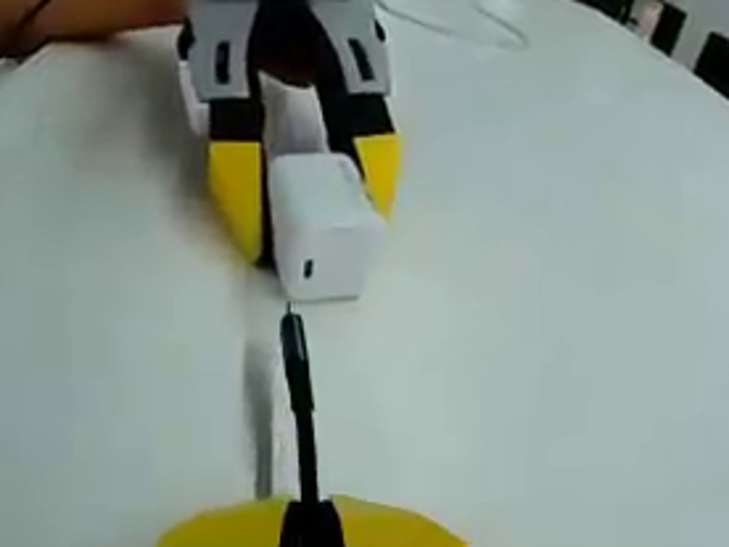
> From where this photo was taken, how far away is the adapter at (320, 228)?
183 millimetres
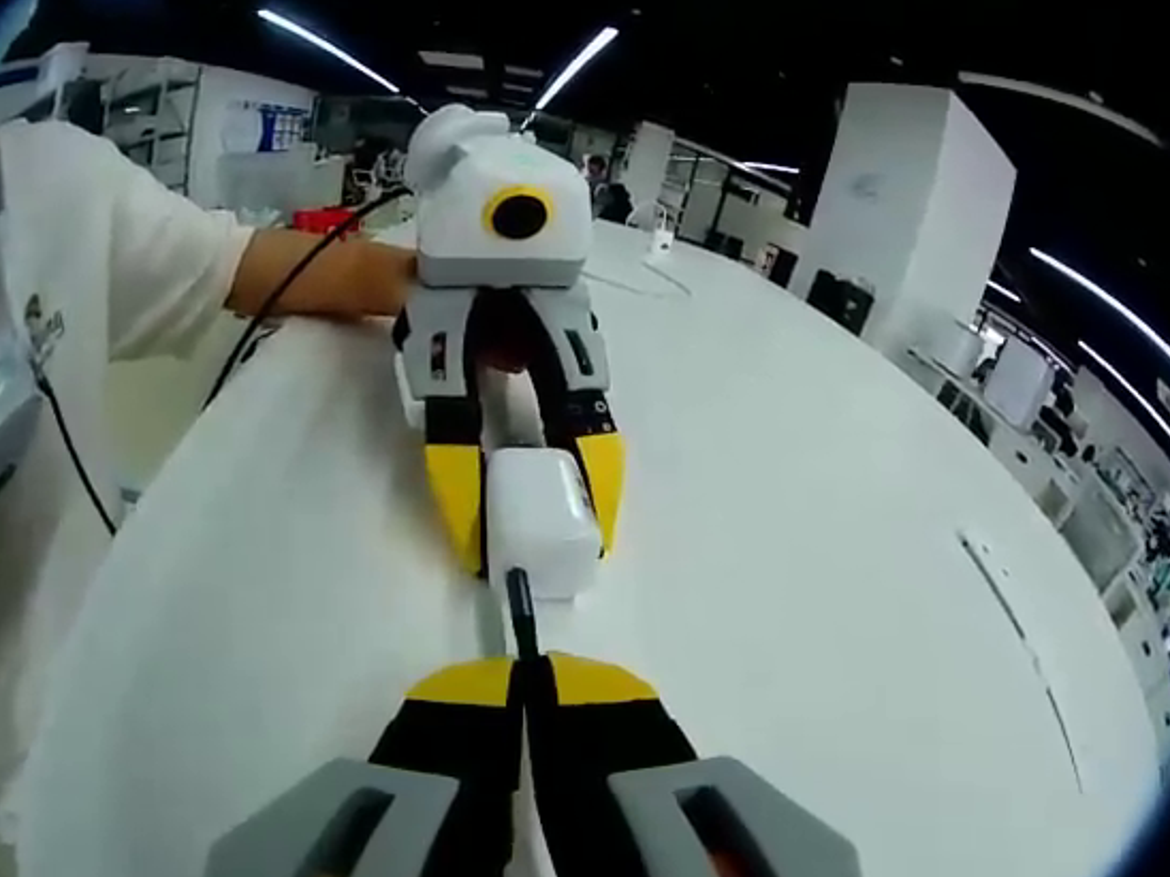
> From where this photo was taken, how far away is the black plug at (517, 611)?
136 millimetres
